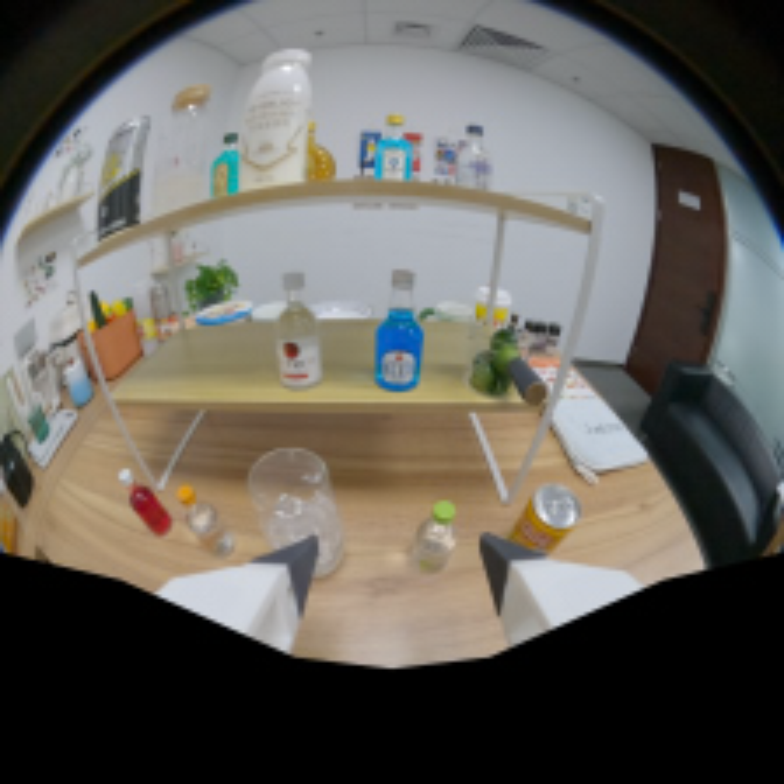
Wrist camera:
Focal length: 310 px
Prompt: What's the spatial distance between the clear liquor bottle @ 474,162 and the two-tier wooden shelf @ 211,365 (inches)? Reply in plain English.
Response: approx 14.0 inches

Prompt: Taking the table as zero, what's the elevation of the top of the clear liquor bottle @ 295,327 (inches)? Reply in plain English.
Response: Its top is 9.9 inches up.

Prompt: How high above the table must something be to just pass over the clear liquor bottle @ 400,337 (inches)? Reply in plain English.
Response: Its top is 10.0 inches up.

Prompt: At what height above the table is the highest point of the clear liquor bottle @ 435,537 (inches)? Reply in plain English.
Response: Its top is 3.9 inches up.

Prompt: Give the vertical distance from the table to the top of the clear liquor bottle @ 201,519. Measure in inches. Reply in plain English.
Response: It reaches 3.8 inches.

